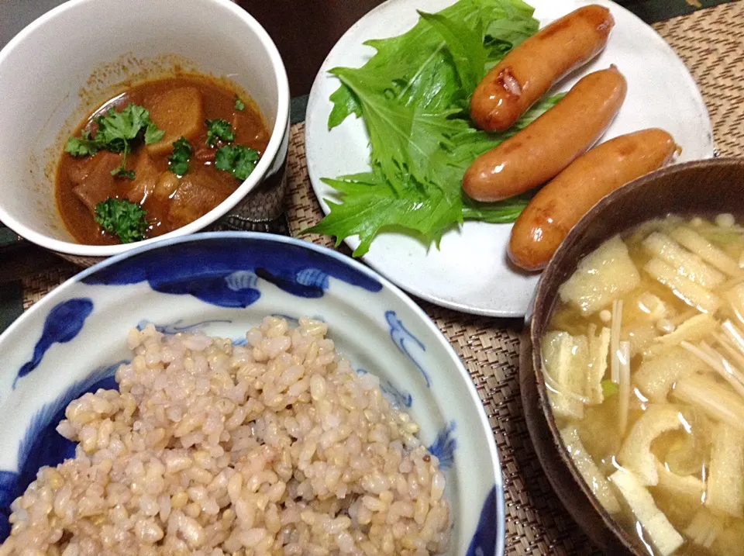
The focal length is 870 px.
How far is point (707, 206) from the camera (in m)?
0.318
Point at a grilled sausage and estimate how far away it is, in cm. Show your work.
Location: (583, 191)
Opposite edges: (509, 253), (663, 129)
Size in pixels = sqrt((663 - 509)**2 + (253 - 129)**2) = 198 px
Physical size ~ 8.2 cm
Depth = focal length * physical size / size in pixels = 870 * 8.2 / 198 = 36.0 cm
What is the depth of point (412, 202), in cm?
37.9
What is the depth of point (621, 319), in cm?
31.8
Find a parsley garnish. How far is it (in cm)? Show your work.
Location: (116, 136)
Opposite edges: (67, 152), (153, 123)
Size in pixels = sqrt((153 - 67)**2 + (152 - 123)**2) = 91 px
Physical size ~ 3.7 cm
Depth = focal length * physical size / size in pixels = 870 * 3.7 / 91 = 35.4 cm
